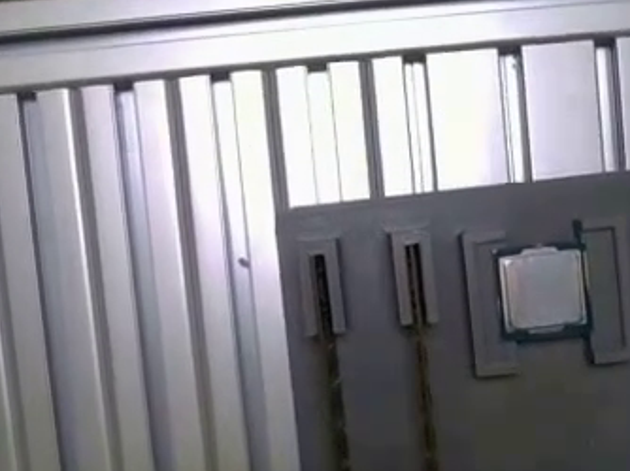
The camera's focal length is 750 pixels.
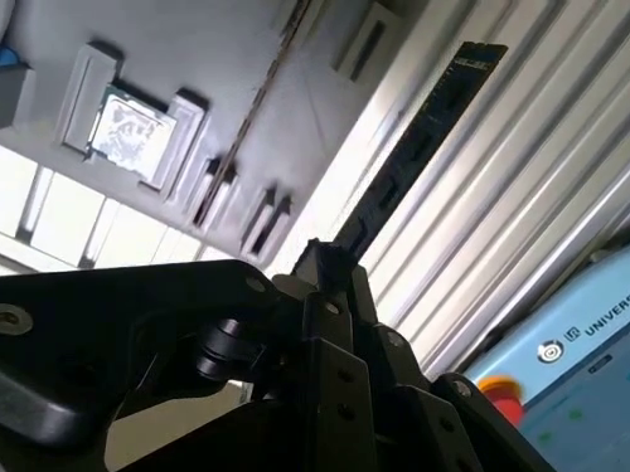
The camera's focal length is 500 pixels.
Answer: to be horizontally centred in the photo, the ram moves left.
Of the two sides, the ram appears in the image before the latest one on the right.
